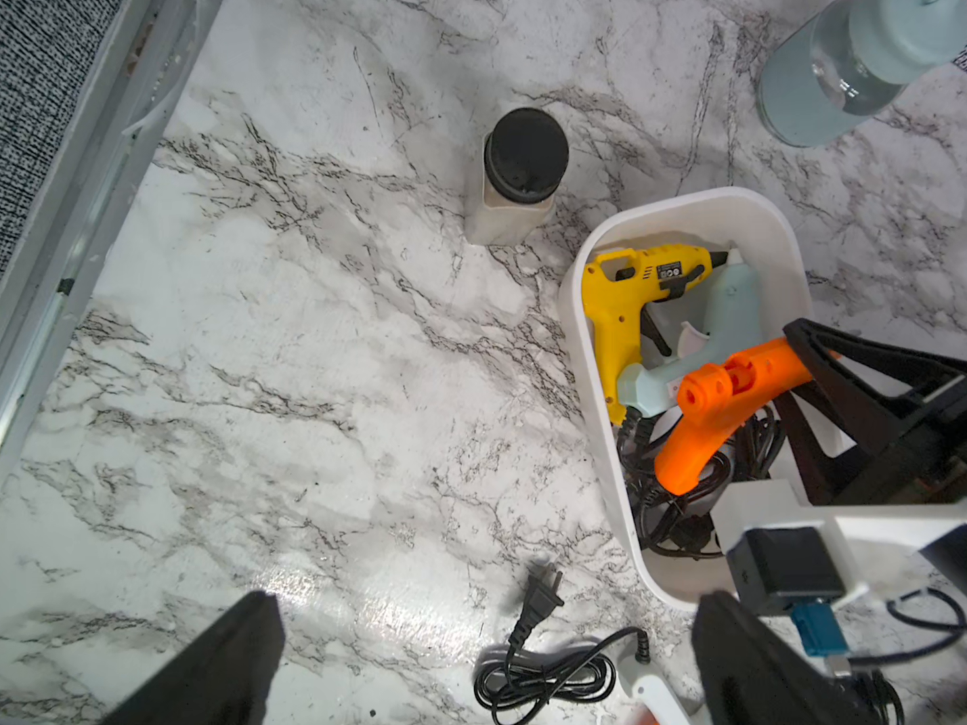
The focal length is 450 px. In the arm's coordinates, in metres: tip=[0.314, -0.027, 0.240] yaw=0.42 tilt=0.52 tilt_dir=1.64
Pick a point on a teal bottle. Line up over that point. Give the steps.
Teal bottle: at (887, 33)
Spot straight below the gripper: (417, 438)
Gap right in the image: about 0.277 m
Gap up in the image: about 0.235 m
Image right, in the arm's axes = (cos(yaw), sin(yaw)) = (cos(0.42), sin(0.42)) = (0.913, 0.408)
Image up, in the arm's axes = (-sin(yaw), cos(yaw)) = (-0.408, 0.913)
Move = gap right * image right + gap up * image up = 0.277 * (0.913, 0.408) + 0.235 * (-0.408, 0.913) = (0.157, 0.328) m
Goal = tip + move = (0.314, -0.027) + (0.157, 0.328) = (0.471, 0.301) m
Length of the move = sqrt(0.157^2 + 0.328^2) = 0.364 m
Lined up to begin with (within 0.02 m)? 0.364 >= 0.02, so no
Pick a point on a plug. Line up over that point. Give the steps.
Plug: at (544, 600)
Spot straight below the gripper: (417, 438)
Gap right in the image: about 0.087 m
Gap up in the image: about -0.107 m
Image right, in the arm's axes = (cos(yaw), sin(yaw)) = (cos(0.42), sin(0.42)) = (0.913, 0.408)
Image up, in the arm's axes = (-sin(yaw), cos(yaw)) = (-0.408, 0.913)
Move = gap right * image right + gap up * image up = 0.087 * (0.913, 0.408) + (-0.107) * (-0.408, 0.913) = (0.123, -0.062) m
Goal = tip + move = (0.314, -0.027) + (0.123, -0.062) = (0.437, -0.089) m
Length of the move = sqrt(0.123^2 + (-0.062)^2) = 0.138 m
Lined up to begin with (within 0.02 m)? 0.138 >= 0.02, so no
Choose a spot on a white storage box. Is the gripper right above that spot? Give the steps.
White storage box: at (729, 216)
Spot straight below the gripper: (417, 438)
Gap right in the image: about 0.206 m
Gap up in the image: about 0.141 m
Image right, in the arm's axes = (cos(yaw), sin(yaw)) = (cos(0.42), sin(0.42)) = (0.913, 0.408)
Image up, in the arm's axes = (-sin(yaw), cos(yaw)) = (-0.408, 0.913)
Move = gap right * image right + gap up * image up = 0.206 * (0.913, 0.408) + 0.141 * (-0.408, 0.913) = (0.131, 0.213) m
Goal = tip + move = (0.314, -0.027) + (0.131, 0.213) = (0.445, 0.186) m
Length of the move = sqrt(0.131^2 + 0.213^2) = 0.250 m
Lined up (within 0.02 m)? 0.250 >= 0.02, so no
